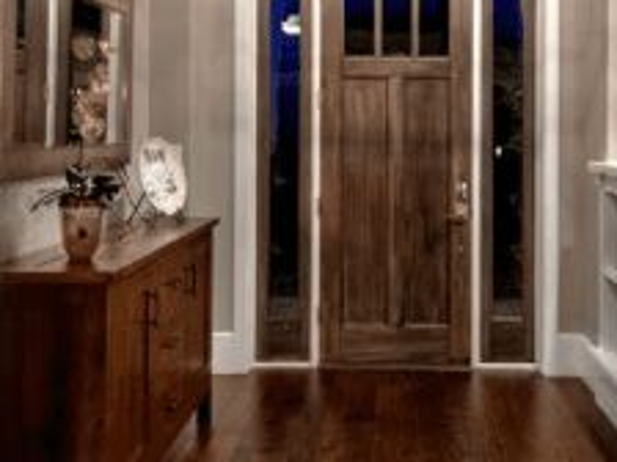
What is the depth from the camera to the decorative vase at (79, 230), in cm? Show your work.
Edge pixels: (82, 202), (82, 267)
Actual size across the view ≈ 18.4 cm
Size in pixels = 267 - 202 = 65 px
Focal length ≈ 1180 px
Distance = focal length × actual size / size in pixels = 1180 × 18.4 / 65 = 334.0 cm
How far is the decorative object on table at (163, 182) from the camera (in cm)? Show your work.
Edge pixels: (156, 137), (169, 217)
Actual size across the view ≈ 32.4 cm
Size in pixels = √((169 - 156)² + (217 - 137)²) = 81 px
Distance = focal length × actual size / size in pixels = 1180 × 32.4 / 81 = 472.0 cm
